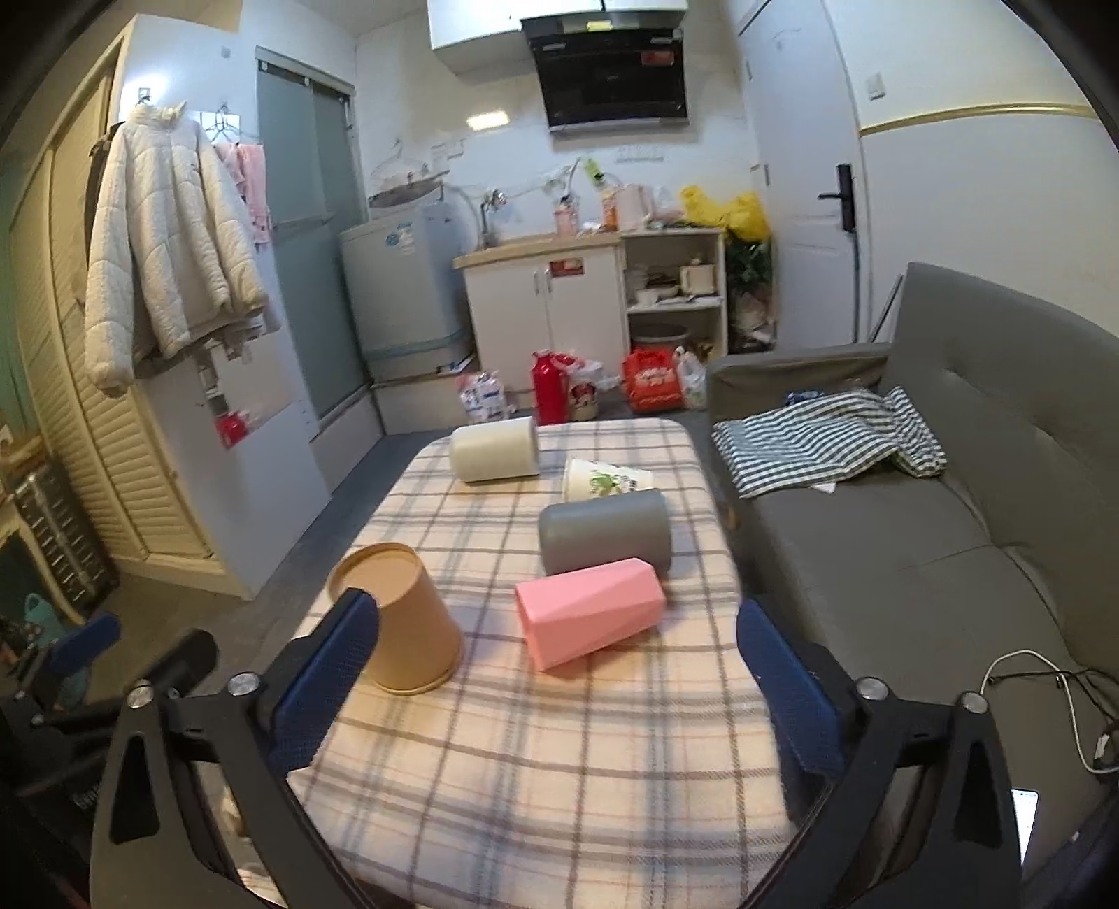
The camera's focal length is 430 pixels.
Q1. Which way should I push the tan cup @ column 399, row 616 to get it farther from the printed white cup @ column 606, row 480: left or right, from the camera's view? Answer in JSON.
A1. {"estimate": "left"}

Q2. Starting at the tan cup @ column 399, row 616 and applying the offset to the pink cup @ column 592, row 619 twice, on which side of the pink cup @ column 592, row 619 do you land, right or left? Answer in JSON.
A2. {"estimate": "right"}

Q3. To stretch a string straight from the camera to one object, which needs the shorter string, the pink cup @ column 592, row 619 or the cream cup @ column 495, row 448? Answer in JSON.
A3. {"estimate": "the pink cup"}

